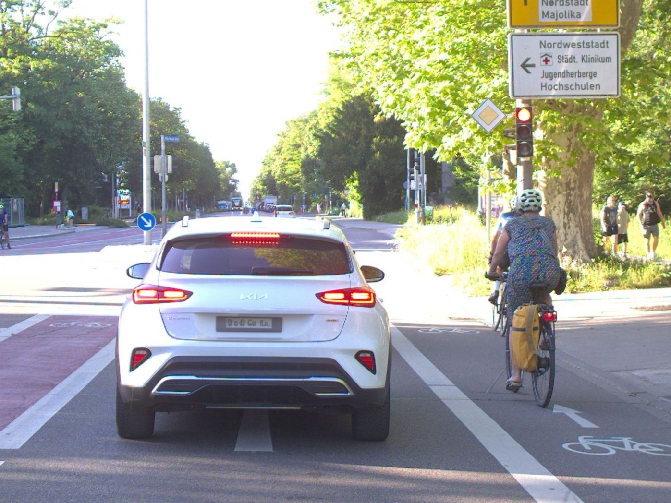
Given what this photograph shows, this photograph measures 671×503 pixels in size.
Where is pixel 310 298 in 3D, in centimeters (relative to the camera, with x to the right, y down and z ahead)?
(-16, 29, 1034)

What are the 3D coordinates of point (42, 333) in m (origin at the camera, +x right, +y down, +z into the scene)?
(-3.50, 0.98, 19.67)

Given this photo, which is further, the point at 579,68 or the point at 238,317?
the point at 579,68

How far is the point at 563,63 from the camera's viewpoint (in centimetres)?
2639

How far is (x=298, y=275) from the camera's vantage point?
1037 cm

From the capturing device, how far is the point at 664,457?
1075cm

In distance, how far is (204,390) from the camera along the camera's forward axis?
1024 centimetres

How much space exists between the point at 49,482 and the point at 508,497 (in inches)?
101

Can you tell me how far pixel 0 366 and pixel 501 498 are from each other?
7980 mm

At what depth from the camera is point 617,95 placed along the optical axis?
26.6 metres

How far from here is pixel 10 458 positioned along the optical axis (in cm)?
1012

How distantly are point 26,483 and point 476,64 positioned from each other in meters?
20.5

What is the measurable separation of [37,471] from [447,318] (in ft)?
48.1

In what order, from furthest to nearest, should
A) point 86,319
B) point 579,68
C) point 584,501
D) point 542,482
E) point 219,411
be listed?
1. point 579,68
2. point 86,319
3. point 219,411
4. point 542,482
5. point 584,501

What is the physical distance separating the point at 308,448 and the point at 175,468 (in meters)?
1.21

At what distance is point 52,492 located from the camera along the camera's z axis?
8979 millimetres

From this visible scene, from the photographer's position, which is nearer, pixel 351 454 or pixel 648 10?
pixel 351 454

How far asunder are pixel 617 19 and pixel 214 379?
1767 cm

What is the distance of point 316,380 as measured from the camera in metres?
10.3

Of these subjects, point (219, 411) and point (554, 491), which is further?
point (219, 411)

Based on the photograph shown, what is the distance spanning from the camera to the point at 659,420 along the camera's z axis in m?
12.7

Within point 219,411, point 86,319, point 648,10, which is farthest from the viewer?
point 648,10

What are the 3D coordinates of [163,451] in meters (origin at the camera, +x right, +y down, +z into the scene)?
(-1.10, 1.27, 10.49)
